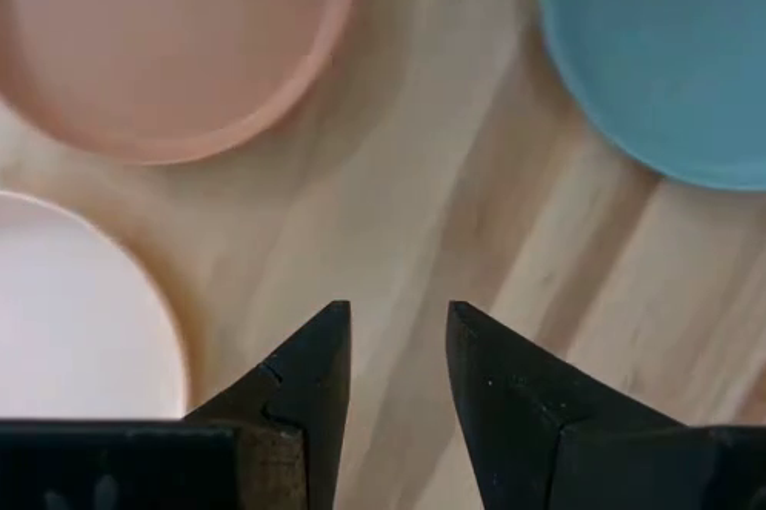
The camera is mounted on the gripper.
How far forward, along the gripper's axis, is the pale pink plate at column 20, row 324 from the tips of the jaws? around 129 mm
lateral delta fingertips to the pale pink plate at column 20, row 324 left 188 mm
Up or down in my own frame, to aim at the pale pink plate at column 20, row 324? down
